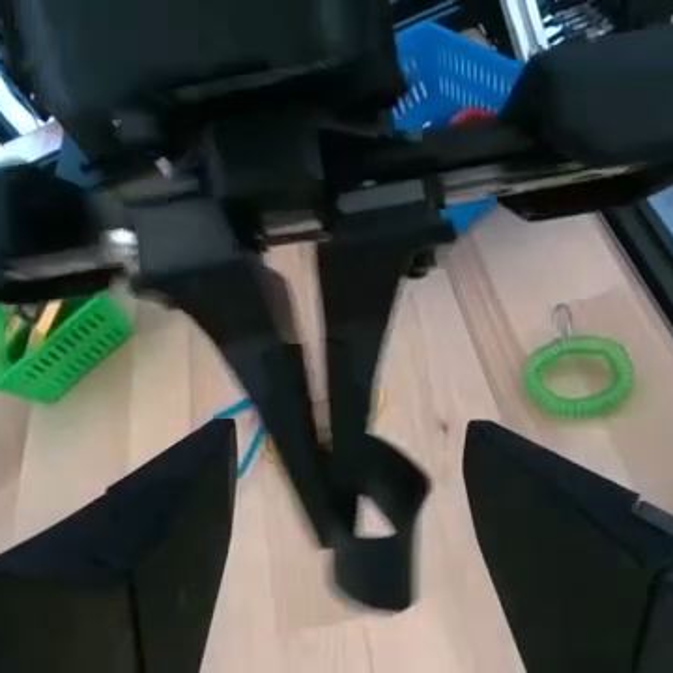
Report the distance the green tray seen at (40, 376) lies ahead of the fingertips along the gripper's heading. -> 0.307 m
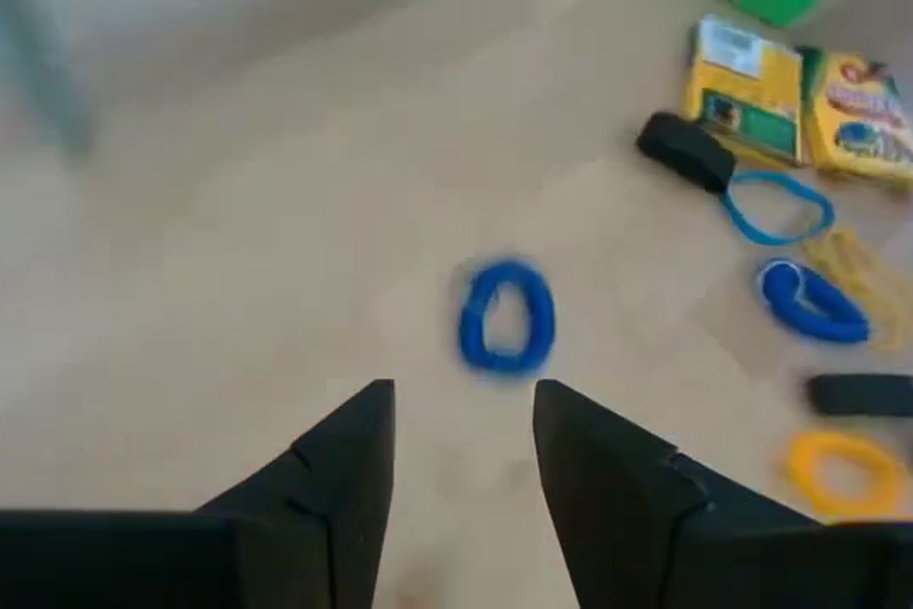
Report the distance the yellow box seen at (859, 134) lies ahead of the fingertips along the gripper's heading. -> 0.259 m
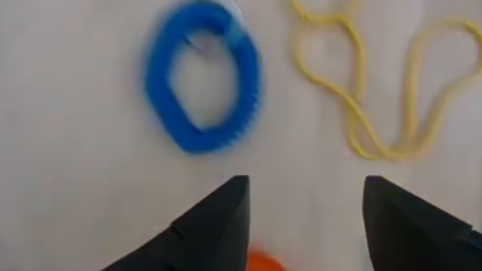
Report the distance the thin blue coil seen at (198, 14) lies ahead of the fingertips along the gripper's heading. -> 0.067 m
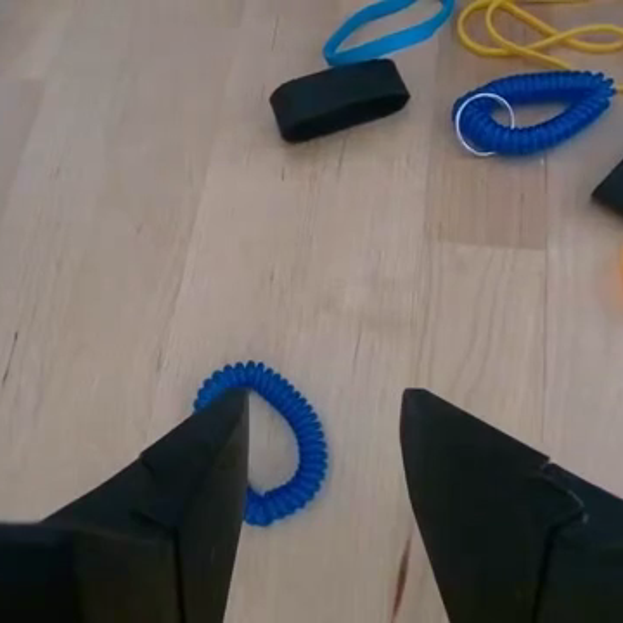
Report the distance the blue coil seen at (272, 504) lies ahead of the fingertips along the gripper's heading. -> 0.062 m
